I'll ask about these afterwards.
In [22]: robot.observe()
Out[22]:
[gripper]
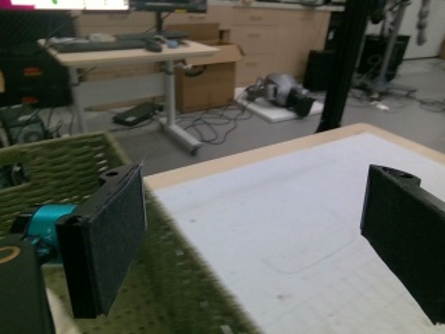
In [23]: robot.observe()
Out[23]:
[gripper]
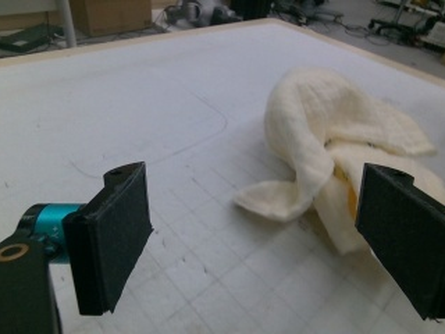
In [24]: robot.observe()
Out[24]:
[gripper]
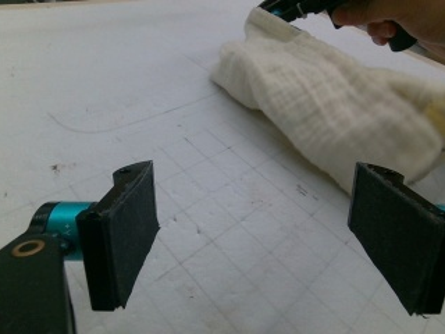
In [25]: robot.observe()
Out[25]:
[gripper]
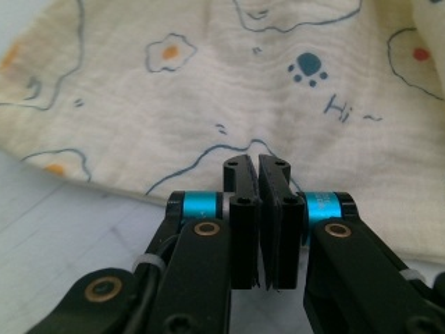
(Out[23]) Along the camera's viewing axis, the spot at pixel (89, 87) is thirty-two centimetres out.
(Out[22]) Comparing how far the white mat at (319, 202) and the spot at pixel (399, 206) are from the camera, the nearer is the spot at pixel (399, 206).
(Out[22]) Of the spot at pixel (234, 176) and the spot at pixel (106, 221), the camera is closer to the spot at pixel (106, 221).
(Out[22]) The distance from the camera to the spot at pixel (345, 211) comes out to forty-five centimetres.
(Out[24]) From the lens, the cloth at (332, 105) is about twenty centimetres away.
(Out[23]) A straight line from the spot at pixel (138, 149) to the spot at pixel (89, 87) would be twelve centimetres long.
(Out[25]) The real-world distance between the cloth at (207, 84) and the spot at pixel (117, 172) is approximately five centimetres.
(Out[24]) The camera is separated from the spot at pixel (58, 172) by seventeen centimetres.
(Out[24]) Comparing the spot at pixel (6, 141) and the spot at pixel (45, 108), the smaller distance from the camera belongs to the spot at pixel (6, 141).
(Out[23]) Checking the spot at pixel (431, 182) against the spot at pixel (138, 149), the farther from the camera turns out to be the spot at pixel (138, 149).
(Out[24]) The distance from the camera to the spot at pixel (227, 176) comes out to nineteen centimetres.
